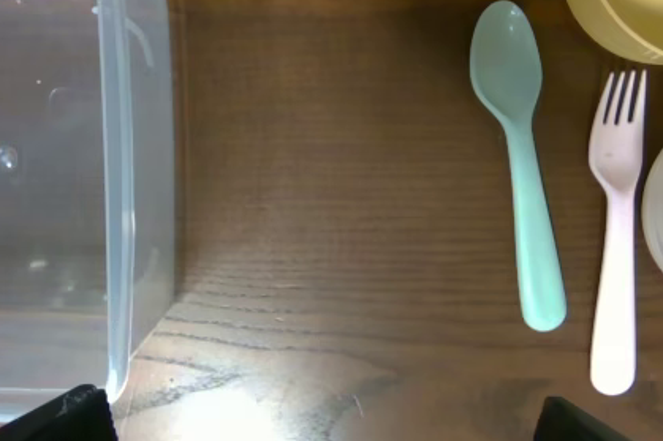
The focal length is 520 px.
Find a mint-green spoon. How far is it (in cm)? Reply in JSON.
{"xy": [505, 68], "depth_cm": 24.0}
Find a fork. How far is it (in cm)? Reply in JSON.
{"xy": [617, 127], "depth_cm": 24.6}
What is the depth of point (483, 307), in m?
0.264
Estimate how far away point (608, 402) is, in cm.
26.9
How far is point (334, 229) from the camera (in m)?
0.261
